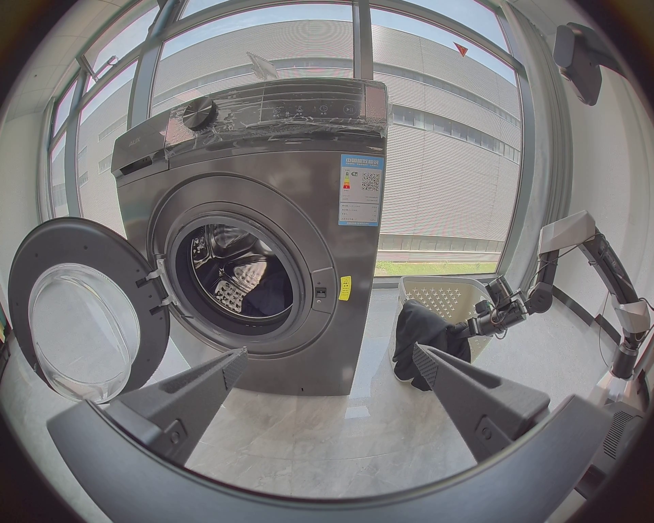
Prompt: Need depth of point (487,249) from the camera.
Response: About 1.190 m.

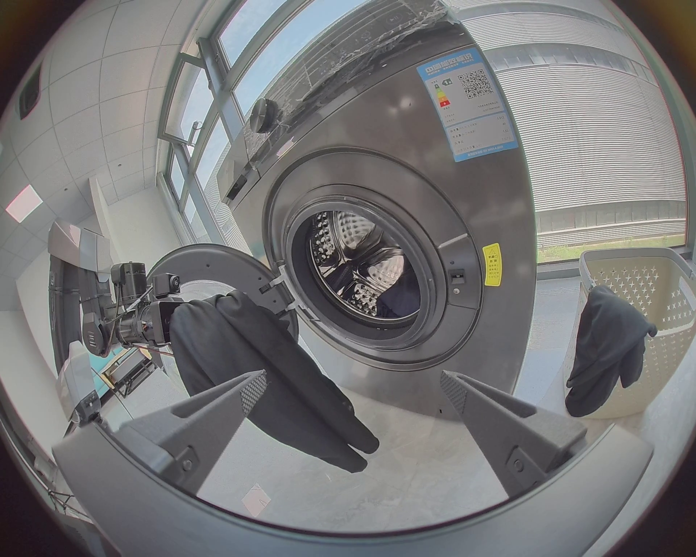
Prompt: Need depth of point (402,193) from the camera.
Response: About 0.212 m.

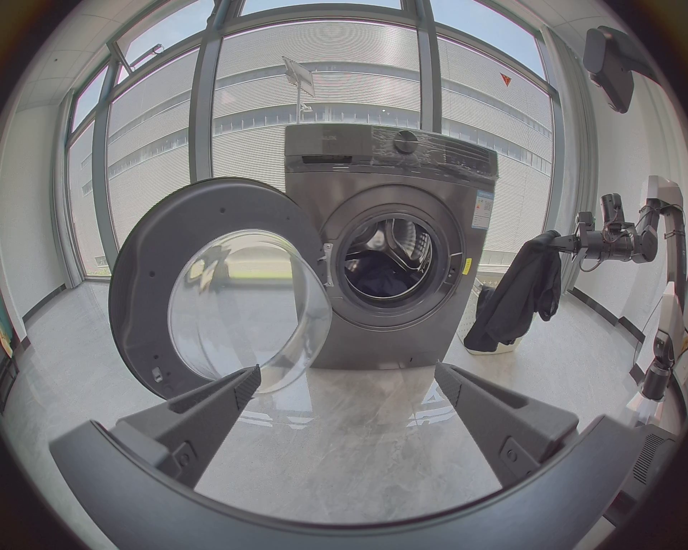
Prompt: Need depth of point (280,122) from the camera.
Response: About 0.949 m.

